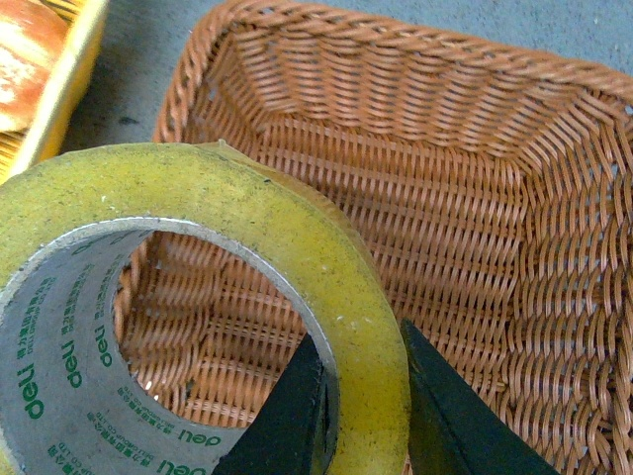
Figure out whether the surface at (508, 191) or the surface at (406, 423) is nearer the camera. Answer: the surface at (406, 423)
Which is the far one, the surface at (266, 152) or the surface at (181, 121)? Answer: the surface at (266, 152)
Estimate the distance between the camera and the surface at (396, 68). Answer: 8.3 inches
